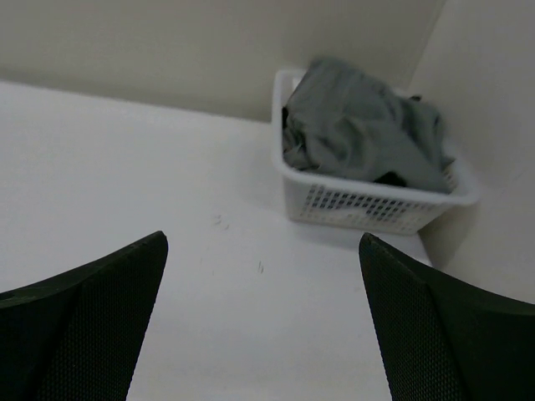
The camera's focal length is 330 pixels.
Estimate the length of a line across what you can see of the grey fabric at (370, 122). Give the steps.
True span ≈ 23.8 cm
Edge pixels: (287, 110), (442, 133)
Span in the image = √((442 − 287)² + (133 − 110)²) = 157 px
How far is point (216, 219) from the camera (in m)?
0.442
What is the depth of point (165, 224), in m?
0.421
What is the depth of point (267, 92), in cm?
66.9
